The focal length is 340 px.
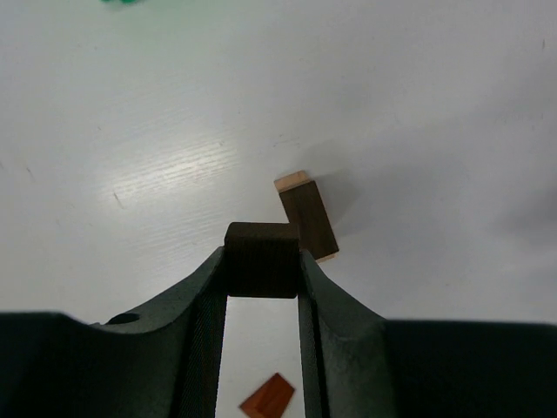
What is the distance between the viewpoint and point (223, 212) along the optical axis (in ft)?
1.100

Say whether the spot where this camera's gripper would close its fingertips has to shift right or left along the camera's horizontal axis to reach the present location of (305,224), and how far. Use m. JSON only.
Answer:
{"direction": "right", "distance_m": 0.027}

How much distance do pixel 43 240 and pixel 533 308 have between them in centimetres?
50.7

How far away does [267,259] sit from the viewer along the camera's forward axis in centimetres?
12.4

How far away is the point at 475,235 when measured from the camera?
0.343m

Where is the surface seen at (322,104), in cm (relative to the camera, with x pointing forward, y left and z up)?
(32.3, -4.3, 10.1)

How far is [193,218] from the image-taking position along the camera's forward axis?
335 millimetres

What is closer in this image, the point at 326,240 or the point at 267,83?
the point at 326,240

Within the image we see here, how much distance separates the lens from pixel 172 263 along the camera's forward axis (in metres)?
0.341

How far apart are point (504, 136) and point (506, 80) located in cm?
5.3

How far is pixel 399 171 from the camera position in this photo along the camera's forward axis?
0.333 meters

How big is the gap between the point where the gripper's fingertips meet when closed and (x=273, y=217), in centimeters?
18.8

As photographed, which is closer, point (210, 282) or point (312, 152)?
point (210, 282)

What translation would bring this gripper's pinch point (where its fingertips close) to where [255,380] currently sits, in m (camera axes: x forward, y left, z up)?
(-0.090, -0.002, -0.012)

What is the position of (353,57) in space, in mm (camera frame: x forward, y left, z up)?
(318, -72, 145)

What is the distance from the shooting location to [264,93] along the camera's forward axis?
0.321m

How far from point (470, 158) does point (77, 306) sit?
1.384 ft

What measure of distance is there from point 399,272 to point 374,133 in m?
0.141

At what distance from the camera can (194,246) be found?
33.9 cm

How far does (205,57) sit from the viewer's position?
31.6 centimetres

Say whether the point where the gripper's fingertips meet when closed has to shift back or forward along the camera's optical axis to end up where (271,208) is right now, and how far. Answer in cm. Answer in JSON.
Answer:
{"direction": "forward", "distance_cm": 18.6}

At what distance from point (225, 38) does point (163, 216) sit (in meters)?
0.178

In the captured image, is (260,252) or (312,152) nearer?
(260,252)

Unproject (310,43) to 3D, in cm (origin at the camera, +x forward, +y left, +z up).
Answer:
(31.6, -3.1, 15.7)

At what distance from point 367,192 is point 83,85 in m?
0.290

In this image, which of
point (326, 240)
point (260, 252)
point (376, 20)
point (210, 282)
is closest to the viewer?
point (210, 282)

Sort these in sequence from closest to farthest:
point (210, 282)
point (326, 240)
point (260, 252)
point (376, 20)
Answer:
point (210, 282) < point (260, 252) < point (326, 240) < point (376, 20)
